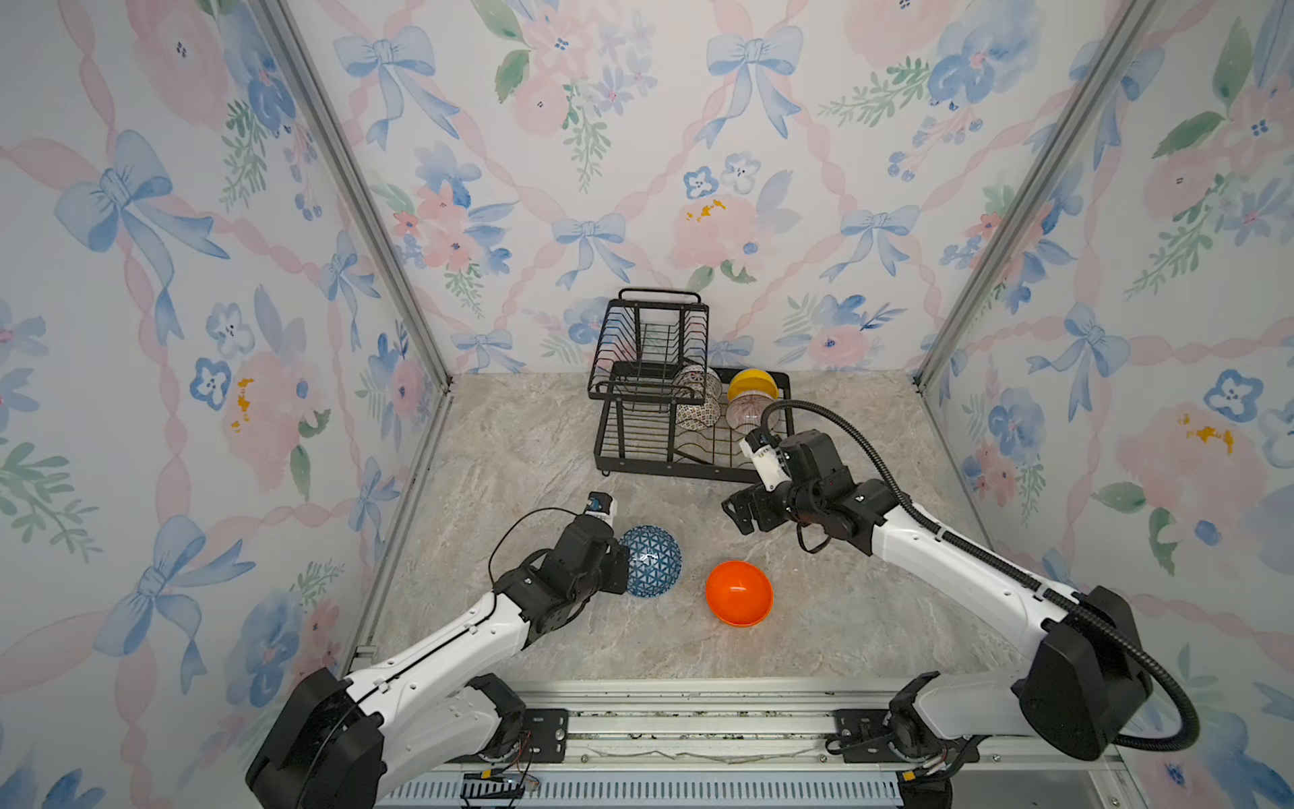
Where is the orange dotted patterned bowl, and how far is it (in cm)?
(705, 414), 112.2 cm
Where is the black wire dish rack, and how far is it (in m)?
(663, 412), 0.903 m
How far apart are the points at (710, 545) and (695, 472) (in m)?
0.143
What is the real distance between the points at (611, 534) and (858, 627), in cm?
49.6
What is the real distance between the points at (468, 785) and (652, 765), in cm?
27.3
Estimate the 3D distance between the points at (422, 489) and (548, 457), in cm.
26.6
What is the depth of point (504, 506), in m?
1.005
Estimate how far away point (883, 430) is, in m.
1.138
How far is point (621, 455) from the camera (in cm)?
99.5
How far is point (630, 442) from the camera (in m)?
1.110
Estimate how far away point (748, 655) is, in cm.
83.1
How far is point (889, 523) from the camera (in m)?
0.559
